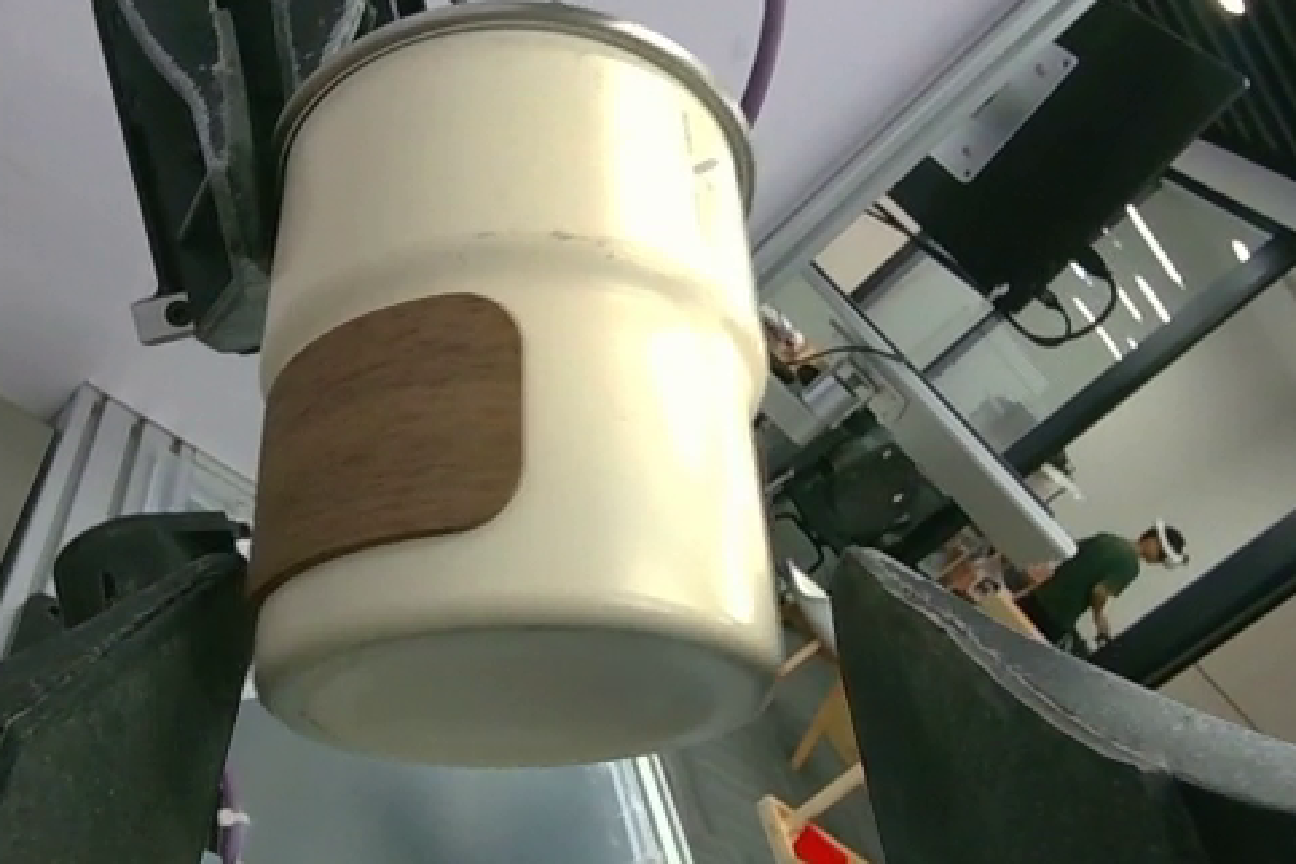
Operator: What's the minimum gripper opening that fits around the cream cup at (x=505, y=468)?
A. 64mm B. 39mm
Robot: A
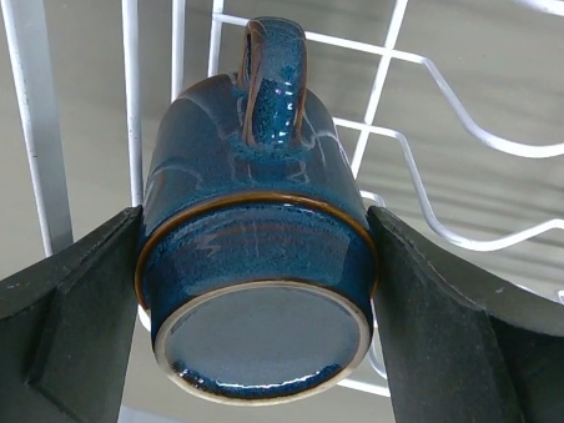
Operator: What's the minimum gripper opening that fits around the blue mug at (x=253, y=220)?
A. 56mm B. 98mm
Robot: A
